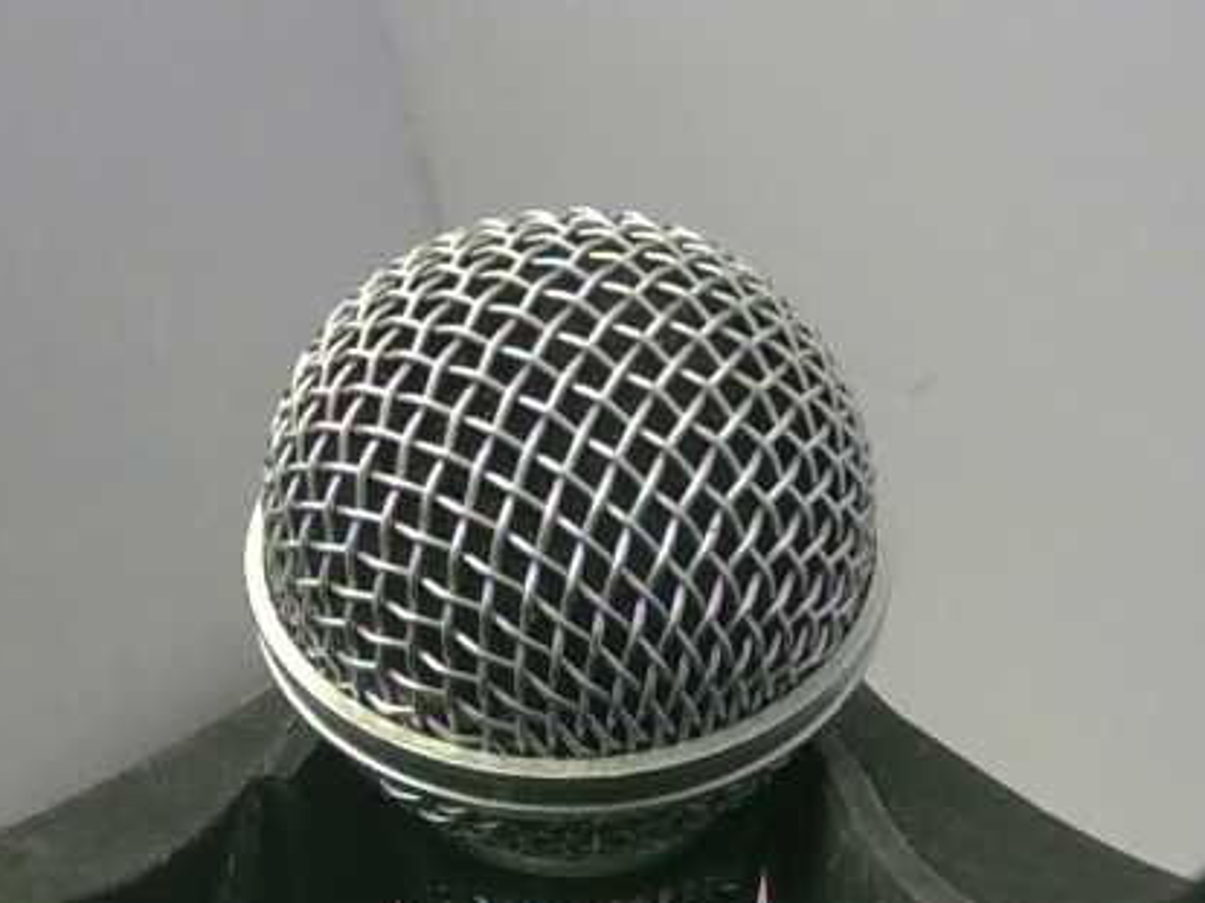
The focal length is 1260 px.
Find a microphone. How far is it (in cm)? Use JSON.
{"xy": [564, 567], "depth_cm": 8.5}
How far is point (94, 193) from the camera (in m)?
0.549
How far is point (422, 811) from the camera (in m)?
0.100
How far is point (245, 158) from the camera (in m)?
0.593
